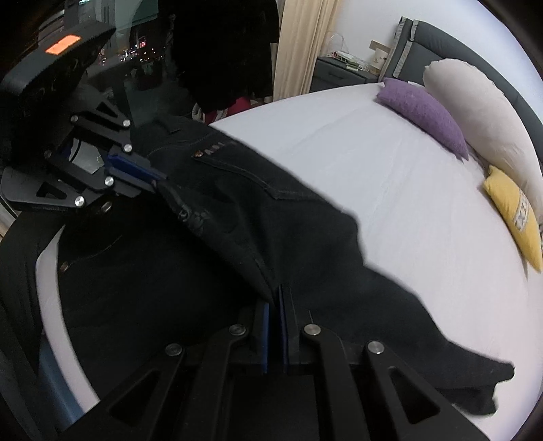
I want to know how far the nightstand is from the camera. Not visible? Then just say NOT_FOUND. Answer: 44.0 inches
Where along the depth axis is the spot at pixel 299,314, counting from the camera? Answer: 3.8 inches
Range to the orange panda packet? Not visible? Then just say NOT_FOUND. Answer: NOT_FOUND
Do you think the spot at pixel 239,353 or the spot at pixel 371,206 is closer to the camera? Answer: the spot at pixel 239,353
